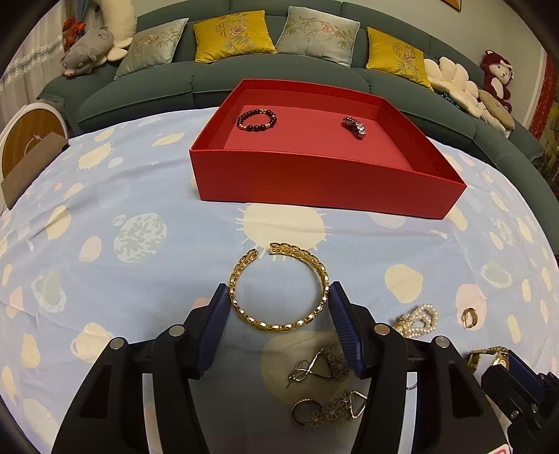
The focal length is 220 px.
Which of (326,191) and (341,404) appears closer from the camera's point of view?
(341,404)

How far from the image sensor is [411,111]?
68.5 centimetres

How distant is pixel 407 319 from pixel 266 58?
1048mm

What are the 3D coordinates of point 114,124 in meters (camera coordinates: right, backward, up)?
(-0.771, -0.684, 0.513)

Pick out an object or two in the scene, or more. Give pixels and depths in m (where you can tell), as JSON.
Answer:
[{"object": "dark beaded bracelet", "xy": [256, 119]}, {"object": "gold cuff bangle", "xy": [279, 290]}, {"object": "blue patterned tablecloth", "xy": [122, 196], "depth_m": 0.172}, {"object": "red tray", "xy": [328, 182], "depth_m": 0.153}]

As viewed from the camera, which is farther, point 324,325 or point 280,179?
point 280,179

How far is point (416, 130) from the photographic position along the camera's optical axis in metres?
0.21

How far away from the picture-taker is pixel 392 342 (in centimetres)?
6.6

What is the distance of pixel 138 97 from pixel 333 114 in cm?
83.5

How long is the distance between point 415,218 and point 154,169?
0.27 m

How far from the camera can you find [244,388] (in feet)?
0.31

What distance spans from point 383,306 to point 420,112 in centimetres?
96.5

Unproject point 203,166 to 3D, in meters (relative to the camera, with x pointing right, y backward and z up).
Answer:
(-0.055, -0.142, 0.049)

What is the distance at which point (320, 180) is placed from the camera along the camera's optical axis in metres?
0.15

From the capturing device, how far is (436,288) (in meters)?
0.13

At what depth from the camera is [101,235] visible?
0.471ft

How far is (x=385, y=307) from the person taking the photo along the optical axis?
0.13m

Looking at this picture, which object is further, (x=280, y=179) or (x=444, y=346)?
(x=280, y=179)
